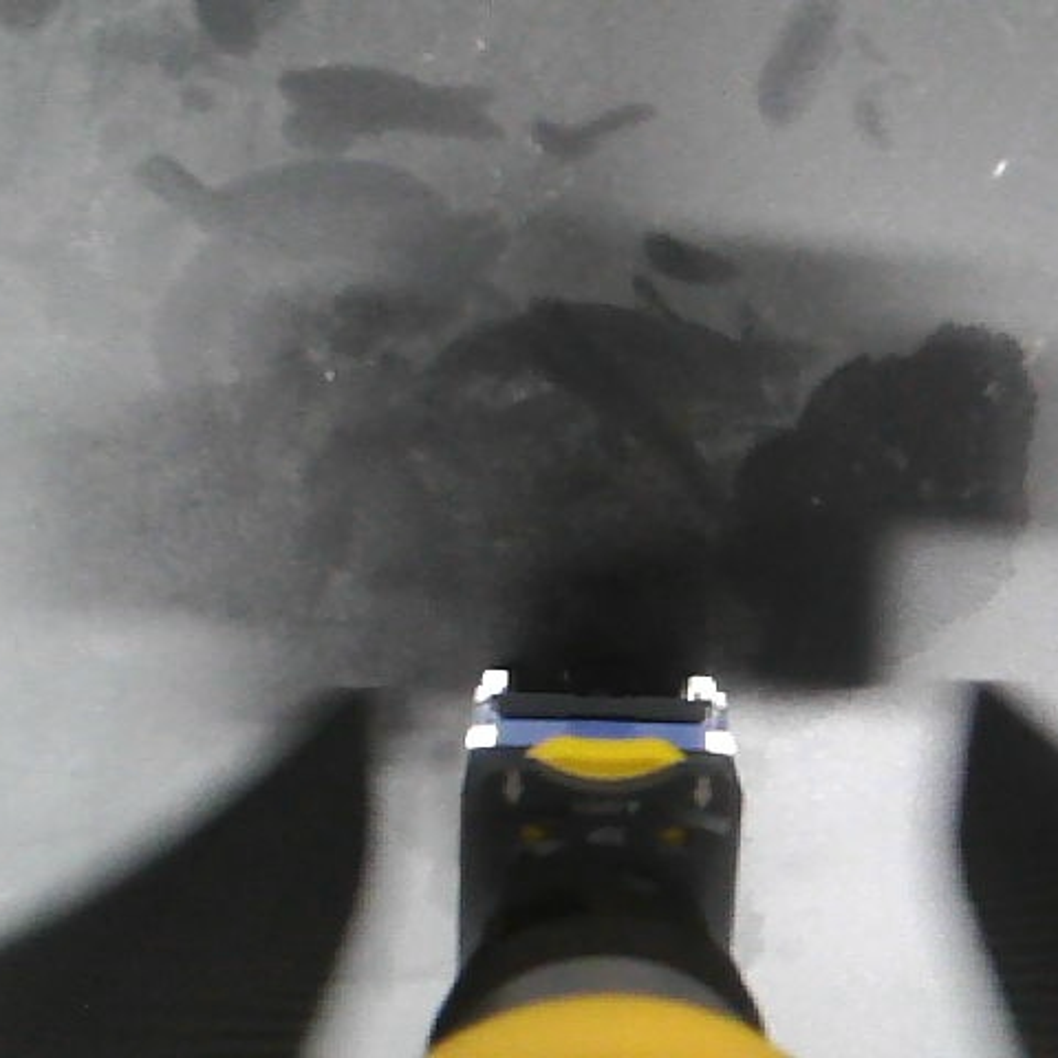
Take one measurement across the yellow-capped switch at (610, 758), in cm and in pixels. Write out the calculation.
Actual size ≈ 1.5 cm
Endpoints: (534, 758), (684, 758)
Apparent size = 684 - 534 = 150 px
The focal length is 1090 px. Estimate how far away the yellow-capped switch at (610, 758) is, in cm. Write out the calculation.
Distance = focal length · actual size / apparent size = 1090 · 1.5 / 150 = 10.9 cm
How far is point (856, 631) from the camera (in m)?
0.143
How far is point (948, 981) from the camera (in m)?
0.153
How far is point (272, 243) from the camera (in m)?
0.130
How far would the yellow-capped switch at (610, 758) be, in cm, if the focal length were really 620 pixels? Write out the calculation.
Distance = focal length · actual size / apparent size = 620 · 1.5 / 150 = 6.2 cm
